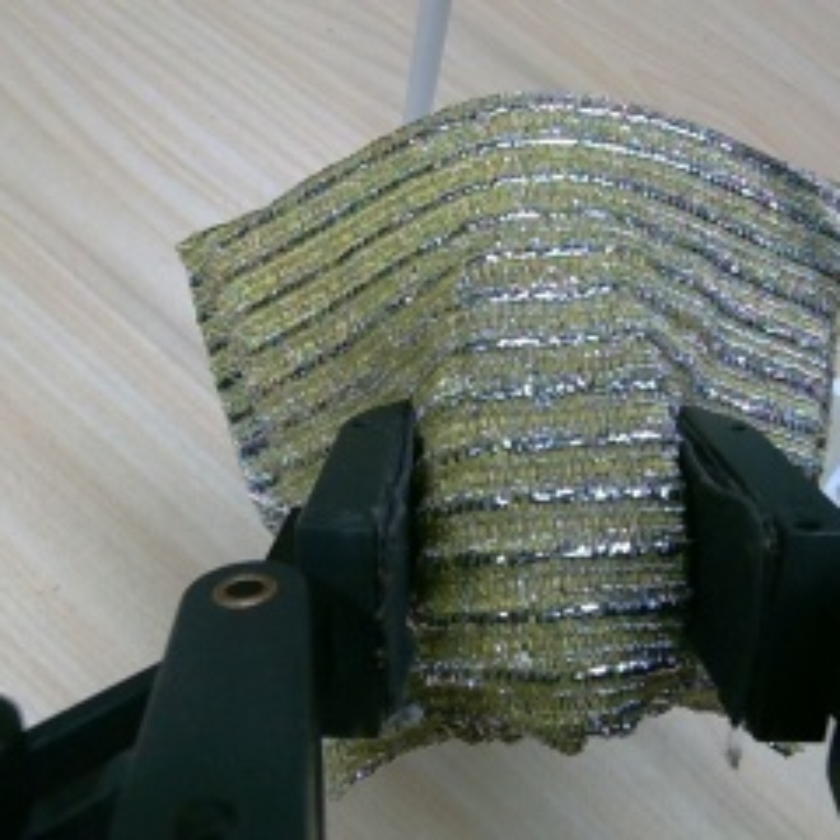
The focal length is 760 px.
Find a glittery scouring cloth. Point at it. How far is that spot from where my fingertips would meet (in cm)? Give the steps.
Where the fingertips would meet: at (534, 463), depth: about 11.2 cm
Glittery scouring cloth: at (554, 271), depth: about 9.9 cm
Ahead = object depth - fingertip depth = 9.9 - 11.2 = -1.3 cm
Right of the fingertips: about 0.2 cm
Down from the fingertips: about -2.6 cm
Total distance = sqrt(ahead^2 + right^2 + down^2) = sqrt((-1.3)^2 + 0.2^2 + (-2.6)^2) = 2.9 cm
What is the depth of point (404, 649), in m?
0.08
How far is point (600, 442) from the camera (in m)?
0.09
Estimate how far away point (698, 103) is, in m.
0.30
